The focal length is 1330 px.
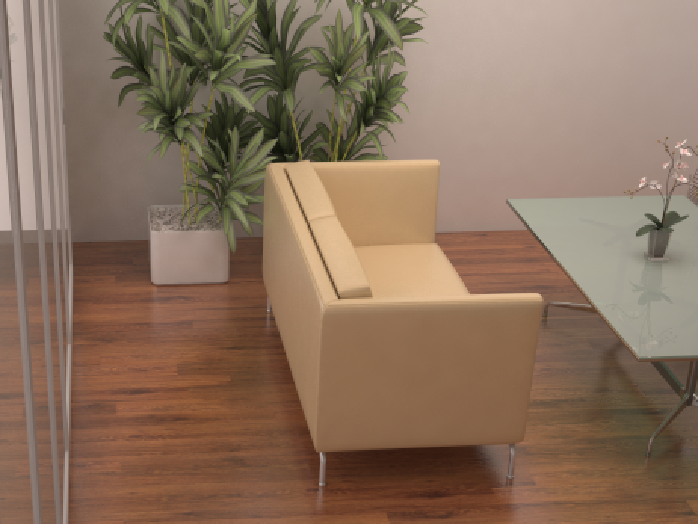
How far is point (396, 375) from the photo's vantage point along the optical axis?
17.2 feet

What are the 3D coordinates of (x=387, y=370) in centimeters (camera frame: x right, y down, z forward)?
(15, 42, 521)

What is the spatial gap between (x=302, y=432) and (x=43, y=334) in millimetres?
2200

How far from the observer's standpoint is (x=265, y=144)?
23.0 ft

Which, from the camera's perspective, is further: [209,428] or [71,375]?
[71,375]

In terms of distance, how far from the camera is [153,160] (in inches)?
303

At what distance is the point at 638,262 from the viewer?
248 inches

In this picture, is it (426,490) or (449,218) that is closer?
(426,490)

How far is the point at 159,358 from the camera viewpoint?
6.40 meters

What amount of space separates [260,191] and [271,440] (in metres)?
2.48

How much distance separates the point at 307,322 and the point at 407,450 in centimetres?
74

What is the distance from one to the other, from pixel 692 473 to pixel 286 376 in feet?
6.11

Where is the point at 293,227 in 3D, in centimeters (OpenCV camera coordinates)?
(-24, -15, 586)

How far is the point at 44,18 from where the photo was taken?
185 inches

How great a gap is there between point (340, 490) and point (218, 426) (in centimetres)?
72

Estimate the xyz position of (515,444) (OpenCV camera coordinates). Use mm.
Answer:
(716, 787, 5782)

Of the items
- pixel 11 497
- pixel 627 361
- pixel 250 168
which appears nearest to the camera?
pixel 11 497

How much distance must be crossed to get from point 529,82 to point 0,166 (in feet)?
19.0

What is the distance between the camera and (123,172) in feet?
25.2

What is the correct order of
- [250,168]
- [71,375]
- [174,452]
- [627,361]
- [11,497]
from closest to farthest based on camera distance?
[11,497] < [174,452] < [71,375] < [627,361] < [250,168]

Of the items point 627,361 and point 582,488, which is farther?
point 627,361

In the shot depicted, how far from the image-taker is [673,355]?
536 centimetres

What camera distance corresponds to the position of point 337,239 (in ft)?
18.5
